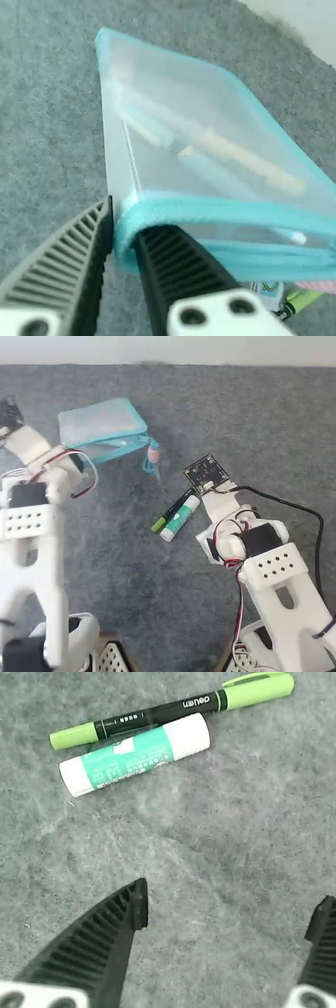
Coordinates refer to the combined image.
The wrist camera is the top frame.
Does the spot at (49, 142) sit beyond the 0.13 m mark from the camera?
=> yep
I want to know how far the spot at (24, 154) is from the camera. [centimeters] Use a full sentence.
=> The depth of the spot at (24, 154) is 19.5 cm.
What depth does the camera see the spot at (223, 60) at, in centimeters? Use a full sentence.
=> The distance between the lens and the spot at (223, 60) is 26.4 cm.
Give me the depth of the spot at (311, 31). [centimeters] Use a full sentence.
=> The camera sees the spot at (311, 31) at a depth of 28.7 cm.
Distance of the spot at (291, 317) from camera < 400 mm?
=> yep
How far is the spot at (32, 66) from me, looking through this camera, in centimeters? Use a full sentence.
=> The camera sees the spot at (32, 66) at a depth of 21.2 cm.
